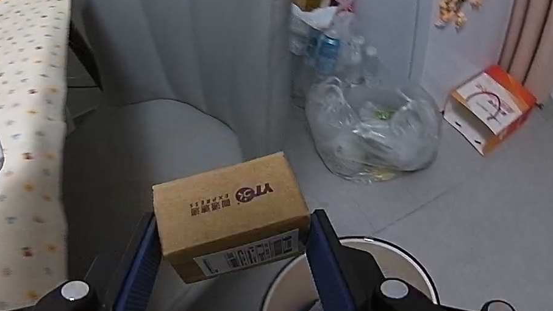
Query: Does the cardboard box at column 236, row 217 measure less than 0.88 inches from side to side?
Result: no
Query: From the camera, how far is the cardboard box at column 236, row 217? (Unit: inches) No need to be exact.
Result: 4 inches
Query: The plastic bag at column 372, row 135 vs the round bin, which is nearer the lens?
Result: the round bin
